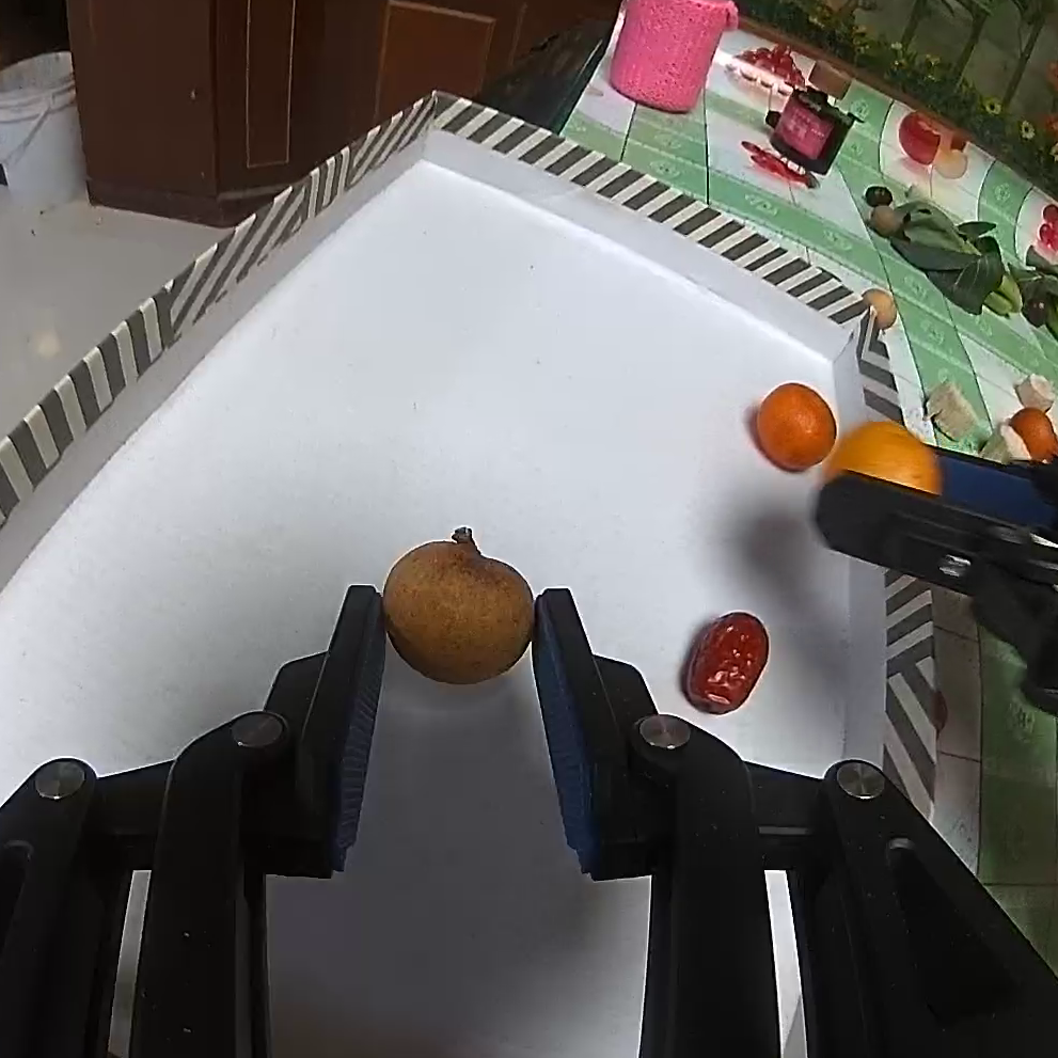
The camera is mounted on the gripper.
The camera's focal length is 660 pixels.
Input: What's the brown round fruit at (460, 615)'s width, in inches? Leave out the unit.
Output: 1.1
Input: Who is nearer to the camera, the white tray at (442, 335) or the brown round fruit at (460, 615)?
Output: brown round fruit
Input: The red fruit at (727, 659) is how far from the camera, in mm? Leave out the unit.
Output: 149
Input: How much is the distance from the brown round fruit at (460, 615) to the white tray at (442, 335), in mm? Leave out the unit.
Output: 127
